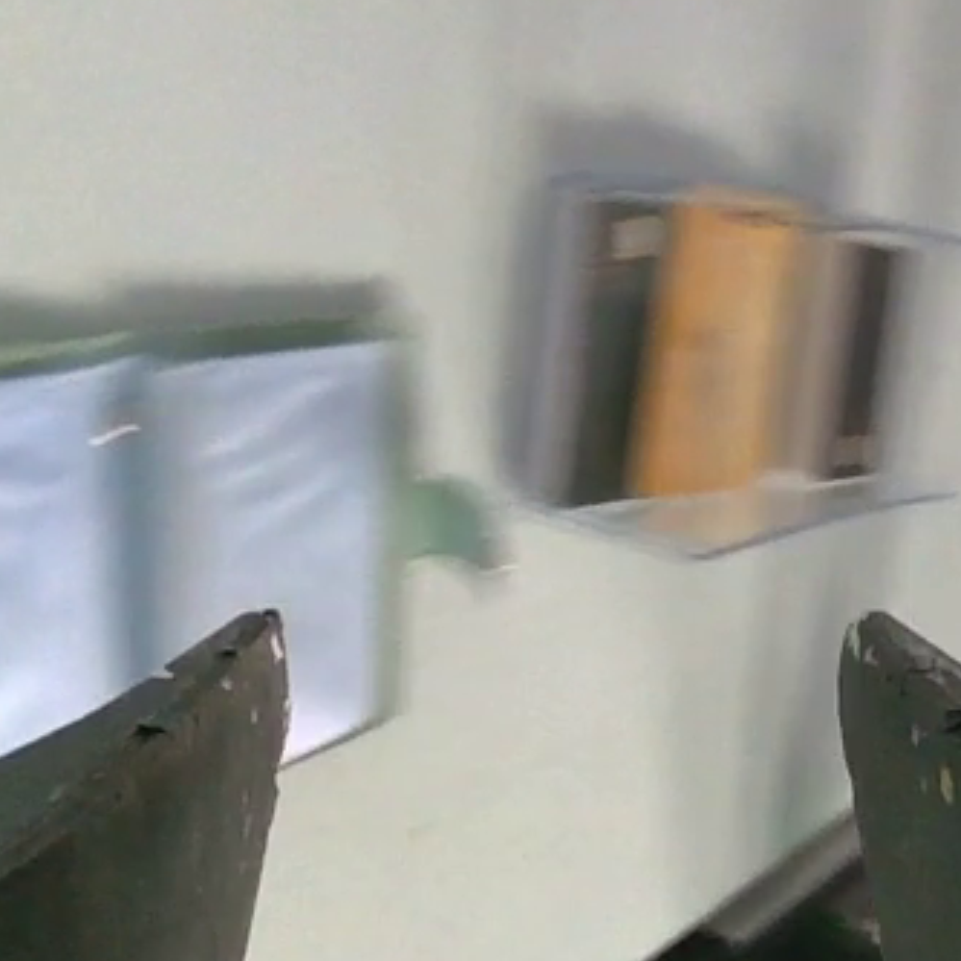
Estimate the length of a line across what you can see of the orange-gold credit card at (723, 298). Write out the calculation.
Physical span ≈ 9.3 cm
Edges: (702, 490), (735, 192)
Span in the image = √((735 − 702)² + (490 − 192)²) = 300 px
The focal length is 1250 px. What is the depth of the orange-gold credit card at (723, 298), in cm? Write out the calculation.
Distance from the camera = focal length × physical span / span in the image = 1250 × 9.3 / 300 = 38.8 cm
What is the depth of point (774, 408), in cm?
42.5
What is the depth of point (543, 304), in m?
0.346
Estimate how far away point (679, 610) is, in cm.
44.2
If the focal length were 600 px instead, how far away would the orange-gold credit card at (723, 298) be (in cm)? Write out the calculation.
Distance from the camera = focal length × physical span / span in the image = 600 × 9.3 / 300 = 18.6 cm
